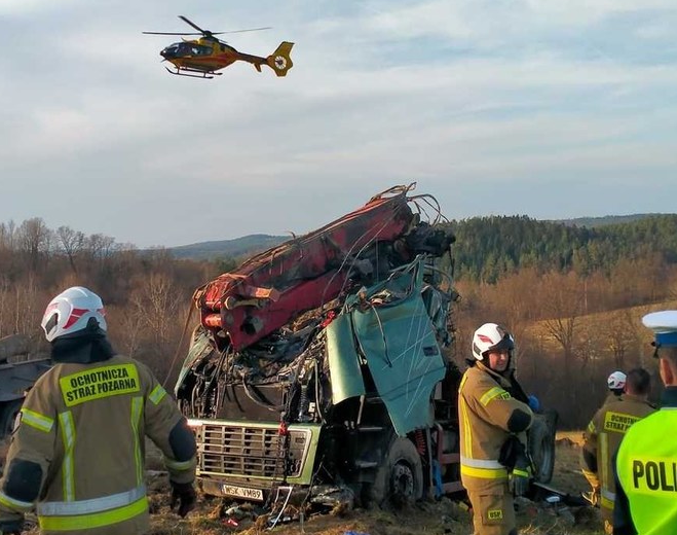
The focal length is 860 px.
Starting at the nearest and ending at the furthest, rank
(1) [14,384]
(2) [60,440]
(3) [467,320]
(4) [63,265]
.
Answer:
(2) [60,440] < (1) [14,384] < (3) [467,320] < (4) [63,265]

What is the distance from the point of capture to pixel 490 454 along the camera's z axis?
5293mm

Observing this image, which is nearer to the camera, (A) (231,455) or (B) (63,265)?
(A) (231,455)

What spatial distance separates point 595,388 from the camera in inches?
1686

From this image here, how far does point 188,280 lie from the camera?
55994mm

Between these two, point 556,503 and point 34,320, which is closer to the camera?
point 556,503

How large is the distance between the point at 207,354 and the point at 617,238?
233ft

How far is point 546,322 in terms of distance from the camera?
174 ft

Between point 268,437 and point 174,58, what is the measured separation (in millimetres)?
12070

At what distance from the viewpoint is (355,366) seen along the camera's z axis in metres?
8.47

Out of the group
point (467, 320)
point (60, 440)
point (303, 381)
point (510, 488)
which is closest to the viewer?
point (60, 440)

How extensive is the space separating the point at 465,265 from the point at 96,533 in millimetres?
64661

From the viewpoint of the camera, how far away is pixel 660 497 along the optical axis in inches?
91.4

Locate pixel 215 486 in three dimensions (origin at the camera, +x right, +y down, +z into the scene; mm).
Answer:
(-1280, 2267, 8839)

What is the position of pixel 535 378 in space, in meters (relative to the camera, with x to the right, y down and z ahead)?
(9.90, 5.56, 43.27)

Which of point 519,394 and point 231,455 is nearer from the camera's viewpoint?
point 519,394

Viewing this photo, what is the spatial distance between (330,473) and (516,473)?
12.1 feet

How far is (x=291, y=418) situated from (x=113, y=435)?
4994mm

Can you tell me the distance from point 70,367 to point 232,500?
5631 millimetres

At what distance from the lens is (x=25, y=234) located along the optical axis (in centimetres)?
6104

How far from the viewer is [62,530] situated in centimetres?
368

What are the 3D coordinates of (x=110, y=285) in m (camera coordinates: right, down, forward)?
(-14.41, 1.14, 53.88)

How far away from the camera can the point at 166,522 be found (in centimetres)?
814
